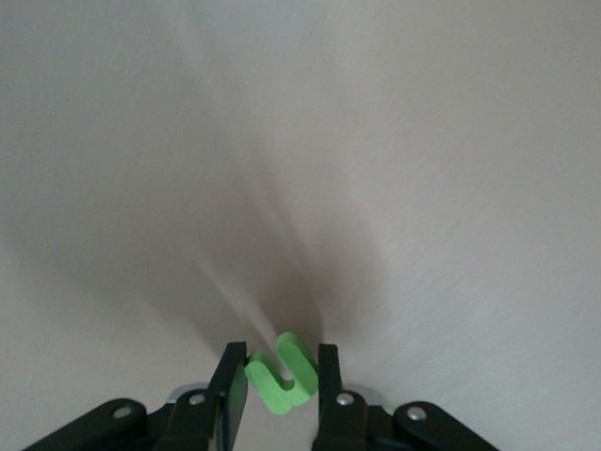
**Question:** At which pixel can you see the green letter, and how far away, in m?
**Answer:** (x=299, y=367), 0.15 m

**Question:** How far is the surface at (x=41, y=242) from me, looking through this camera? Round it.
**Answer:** 0.16 m or so.

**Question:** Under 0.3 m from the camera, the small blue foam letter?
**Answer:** No small blue foam letter in view, so I can't say.

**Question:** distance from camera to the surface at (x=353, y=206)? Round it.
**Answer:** Around 0.16 m.

